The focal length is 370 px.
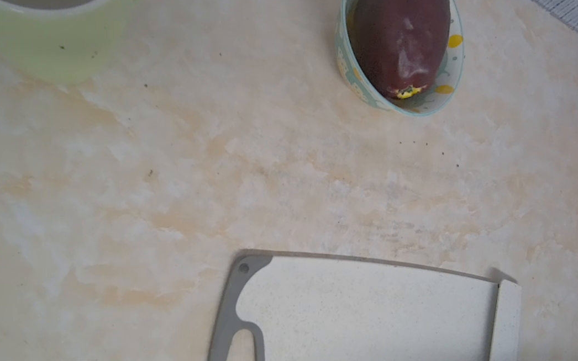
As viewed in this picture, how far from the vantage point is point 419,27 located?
28.0 centimetres

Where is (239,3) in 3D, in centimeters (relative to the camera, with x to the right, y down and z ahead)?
(-3.8, -12.4, 29.6)

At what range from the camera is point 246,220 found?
0.916 feet

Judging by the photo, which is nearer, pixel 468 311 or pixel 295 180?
pixel 295 180

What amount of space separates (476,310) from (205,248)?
29.5cm

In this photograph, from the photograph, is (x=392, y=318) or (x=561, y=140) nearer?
(x=392, y=318)

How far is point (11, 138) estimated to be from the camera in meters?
0.22

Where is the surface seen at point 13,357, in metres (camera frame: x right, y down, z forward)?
(-0.162, 0.097, 0.201)

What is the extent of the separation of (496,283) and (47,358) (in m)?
0.42

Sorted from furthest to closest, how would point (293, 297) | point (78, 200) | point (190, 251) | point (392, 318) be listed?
point (392, 318)
point (293, 297)
point (190, 251)
point (78, 200)

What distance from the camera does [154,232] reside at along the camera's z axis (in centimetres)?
24.7

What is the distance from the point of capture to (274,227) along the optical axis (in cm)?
28.9

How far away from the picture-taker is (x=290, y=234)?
29.5cm

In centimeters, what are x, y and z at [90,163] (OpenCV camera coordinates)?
(-12.7, -0.9, 23.4)

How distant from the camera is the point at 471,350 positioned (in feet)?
1.24

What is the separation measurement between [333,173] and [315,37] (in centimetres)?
10.7

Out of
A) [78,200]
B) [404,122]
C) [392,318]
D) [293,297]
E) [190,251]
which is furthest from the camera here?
[404,122]

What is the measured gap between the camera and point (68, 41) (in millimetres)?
165

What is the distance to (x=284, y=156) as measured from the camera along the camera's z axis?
11.83 inches

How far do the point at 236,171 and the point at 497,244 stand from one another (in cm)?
30.6

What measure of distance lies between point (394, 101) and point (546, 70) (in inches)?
11.38

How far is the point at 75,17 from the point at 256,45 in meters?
0.16

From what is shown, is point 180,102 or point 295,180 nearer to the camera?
point 180,102
